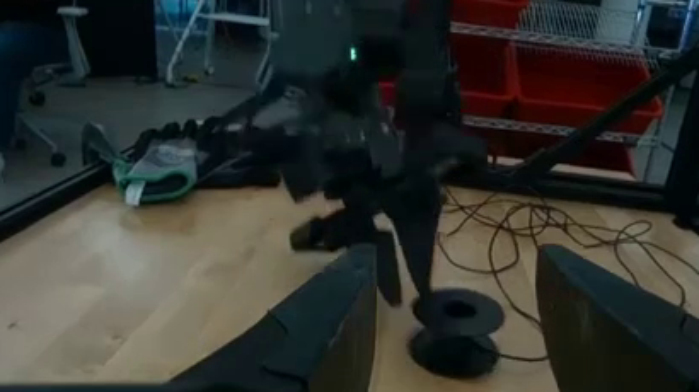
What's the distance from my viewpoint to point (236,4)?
4818 mm

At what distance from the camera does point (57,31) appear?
2881 mm

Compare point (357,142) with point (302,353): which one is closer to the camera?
point (302,353)

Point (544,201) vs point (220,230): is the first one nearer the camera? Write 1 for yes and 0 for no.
0

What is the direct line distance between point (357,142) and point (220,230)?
216 mm

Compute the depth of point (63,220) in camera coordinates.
562 mm

